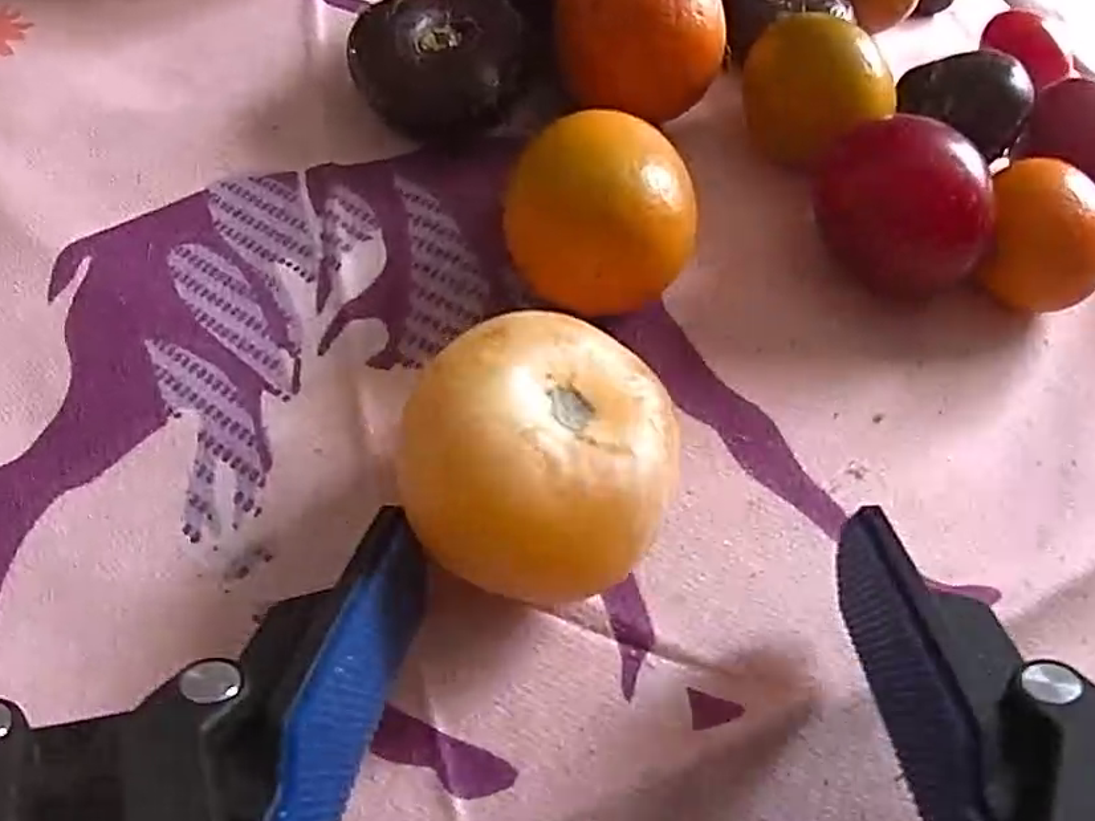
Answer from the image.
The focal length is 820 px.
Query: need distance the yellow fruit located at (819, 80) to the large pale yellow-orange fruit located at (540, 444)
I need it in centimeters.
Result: About 11.5 centimeters.
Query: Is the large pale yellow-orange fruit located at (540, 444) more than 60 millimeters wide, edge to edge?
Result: No.
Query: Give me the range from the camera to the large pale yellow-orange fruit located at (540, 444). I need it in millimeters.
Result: About 100 millimeters.
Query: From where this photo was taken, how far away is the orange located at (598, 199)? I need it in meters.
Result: About 0.138 meters.
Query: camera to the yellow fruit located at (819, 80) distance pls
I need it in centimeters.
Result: About 17.4 centimeters.
